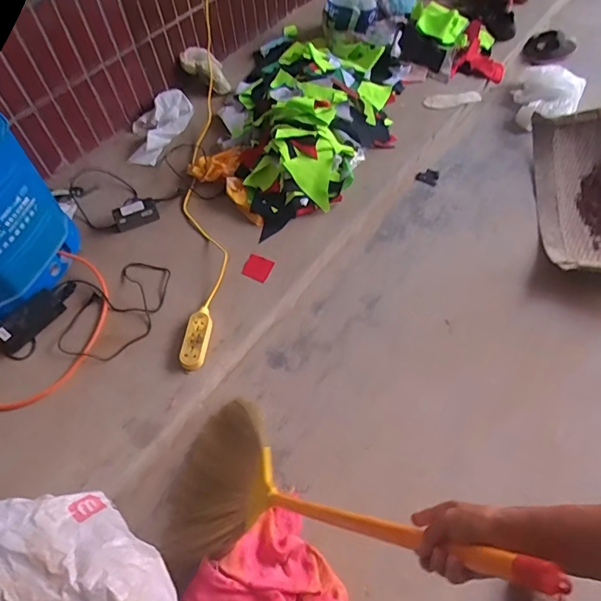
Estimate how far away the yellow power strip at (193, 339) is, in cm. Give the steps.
Endpoints: (205, 307), (187, 371)
Physical size ≈ 17.4 cm
Size in the image = sqrt((205 - 187)^2 + (371 - 307)^2) = 66 px
Focal length ≈ 460 px
Distance from the camera = focal length * physical size / size in the image = 460 * 17.4 / 66 = 121.3 cm
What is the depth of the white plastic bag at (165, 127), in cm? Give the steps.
Endpoints: (185, 95), (129, 162)
Physical size ≈ 32.3 cm
Size in the image = sqrt((185 - 129)^2 + (162 - 95)^2) = 87 px
Distance from the camera = focal length * physical size / size in the image = 460 * 32.3 / 87 = 170.8 cm
